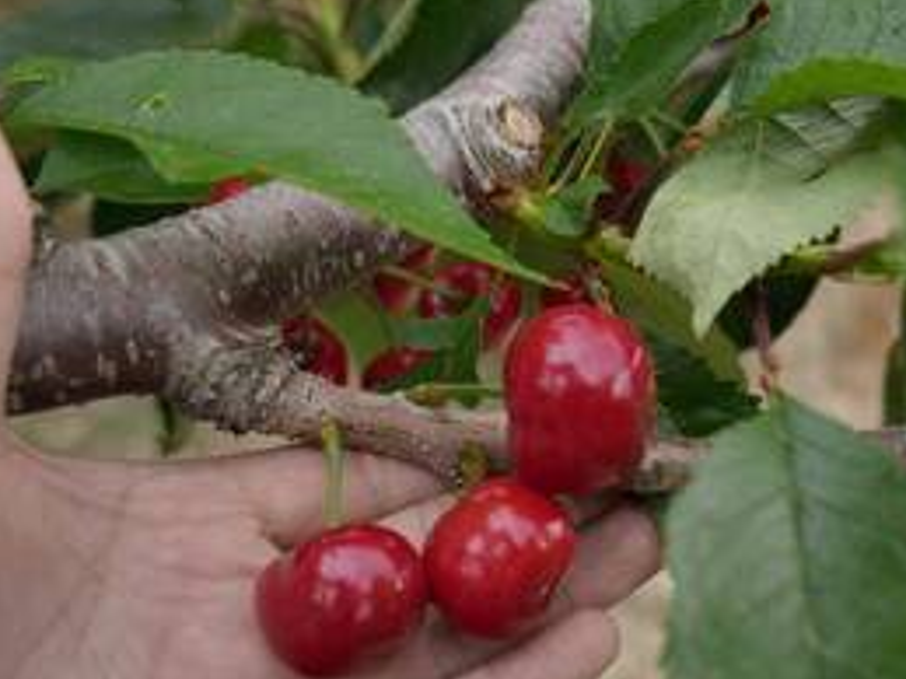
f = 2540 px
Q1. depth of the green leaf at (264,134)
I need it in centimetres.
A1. It's about 33.1 cm away.

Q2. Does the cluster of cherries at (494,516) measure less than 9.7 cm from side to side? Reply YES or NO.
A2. YES

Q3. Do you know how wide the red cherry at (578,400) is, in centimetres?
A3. 2.1 cm or so.

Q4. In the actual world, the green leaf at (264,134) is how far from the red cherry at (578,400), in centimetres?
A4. The distance is about 6.0 cm.

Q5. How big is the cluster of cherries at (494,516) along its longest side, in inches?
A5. Maybe 2.7 in.

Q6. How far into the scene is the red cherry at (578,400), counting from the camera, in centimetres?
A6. I'd say 35.8 cm.

